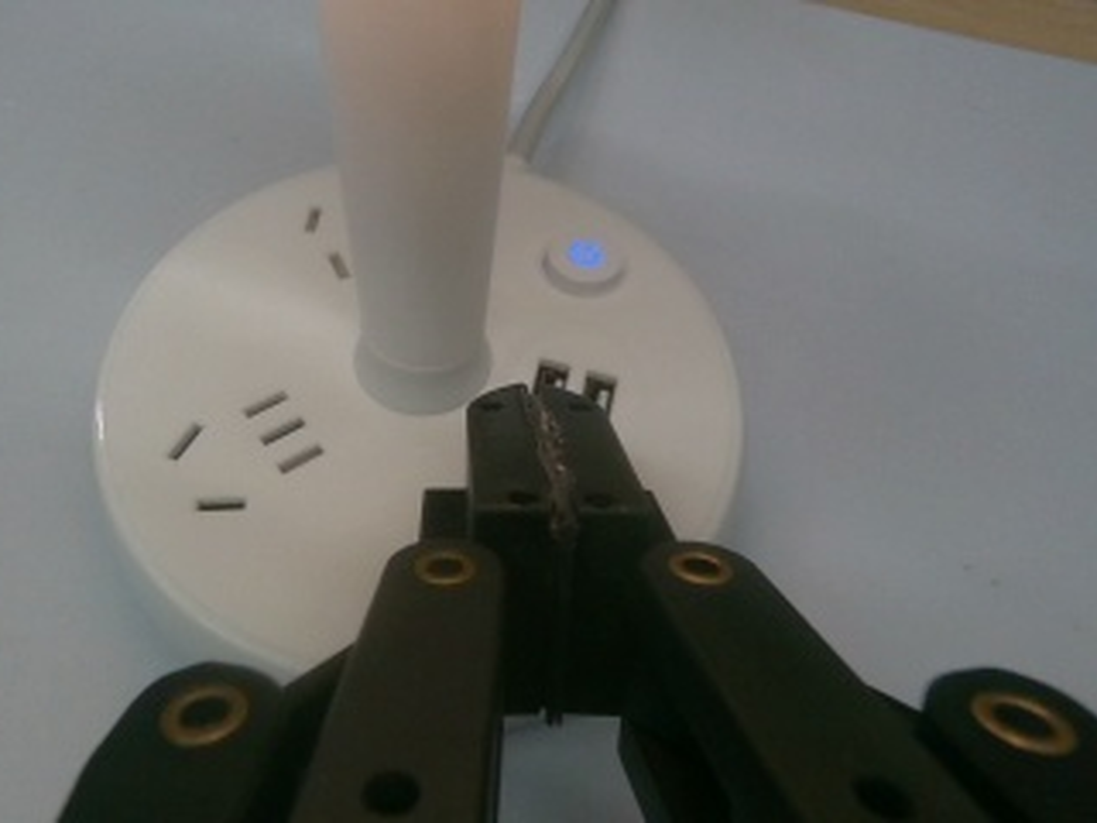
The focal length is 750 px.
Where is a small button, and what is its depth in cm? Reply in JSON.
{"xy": [584, 265], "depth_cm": 14.7}
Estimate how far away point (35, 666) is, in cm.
13.1
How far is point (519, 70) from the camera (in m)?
0.239
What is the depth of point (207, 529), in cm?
11.6
